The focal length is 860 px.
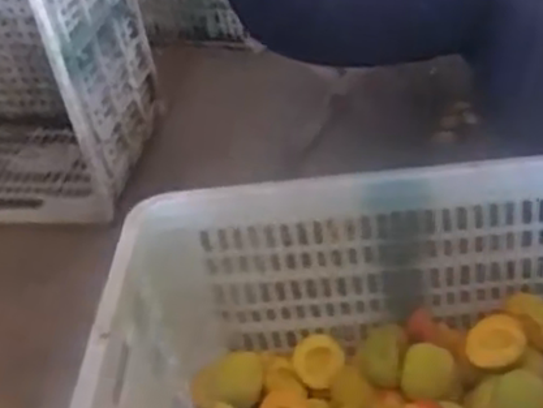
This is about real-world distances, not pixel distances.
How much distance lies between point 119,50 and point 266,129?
10.72 inches

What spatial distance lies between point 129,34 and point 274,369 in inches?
24.51

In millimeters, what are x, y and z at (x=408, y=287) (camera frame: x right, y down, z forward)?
(149, 89, 927)

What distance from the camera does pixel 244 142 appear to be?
4.770 feet

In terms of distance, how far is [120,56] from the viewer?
4.335 feet

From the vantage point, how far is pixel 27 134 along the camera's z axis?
150.2cm

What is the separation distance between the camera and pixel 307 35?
1075mm

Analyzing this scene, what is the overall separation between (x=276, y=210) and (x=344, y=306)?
0.493 ft

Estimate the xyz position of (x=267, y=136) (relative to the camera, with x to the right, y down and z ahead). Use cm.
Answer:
(-0.3, -11.3, 143.4)

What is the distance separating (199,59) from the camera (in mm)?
1575

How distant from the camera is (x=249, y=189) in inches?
34.41

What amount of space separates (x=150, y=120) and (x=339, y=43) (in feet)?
1.50

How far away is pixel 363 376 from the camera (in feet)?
2.94

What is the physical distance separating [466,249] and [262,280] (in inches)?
8.64

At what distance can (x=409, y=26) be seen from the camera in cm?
95.7

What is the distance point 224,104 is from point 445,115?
384mm

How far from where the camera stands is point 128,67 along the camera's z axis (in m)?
1.34

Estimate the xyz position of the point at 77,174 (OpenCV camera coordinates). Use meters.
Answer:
(-0.291, -0.048, 1.366)
